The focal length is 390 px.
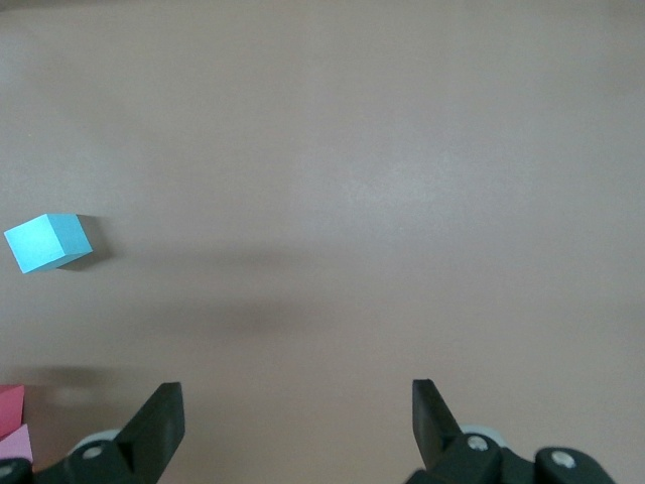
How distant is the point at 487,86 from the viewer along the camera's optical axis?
0.537 m

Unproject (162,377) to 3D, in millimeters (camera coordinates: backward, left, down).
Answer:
(-566, 237, 196)

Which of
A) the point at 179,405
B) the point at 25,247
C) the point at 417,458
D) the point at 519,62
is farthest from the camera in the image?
the point at 417,458

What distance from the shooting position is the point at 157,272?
55.6cm

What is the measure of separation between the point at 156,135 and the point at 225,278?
223 mm

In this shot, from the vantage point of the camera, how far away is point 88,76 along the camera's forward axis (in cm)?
54.1

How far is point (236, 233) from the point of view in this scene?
0.552m

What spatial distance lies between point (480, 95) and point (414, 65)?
10.0 cm

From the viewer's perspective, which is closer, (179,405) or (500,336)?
(179,405)

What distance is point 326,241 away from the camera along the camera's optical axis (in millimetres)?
552

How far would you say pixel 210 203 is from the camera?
0.550 meters

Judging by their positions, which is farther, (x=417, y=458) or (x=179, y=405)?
(x=417, y=458)

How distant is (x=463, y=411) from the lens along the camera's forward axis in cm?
56.7

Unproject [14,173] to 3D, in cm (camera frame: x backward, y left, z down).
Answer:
(-54.9, 44.1, -9.9)

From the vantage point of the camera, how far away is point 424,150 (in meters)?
0.544

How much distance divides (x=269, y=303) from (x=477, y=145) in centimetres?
36.7

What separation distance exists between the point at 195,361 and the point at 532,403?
496 millimetres

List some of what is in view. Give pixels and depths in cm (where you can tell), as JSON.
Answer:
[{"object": "light blue block", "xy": [49, 243], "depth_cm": 49.3}, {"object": "pink block", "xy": [13, 444]}, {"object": "red block", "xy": [9, 403]}]
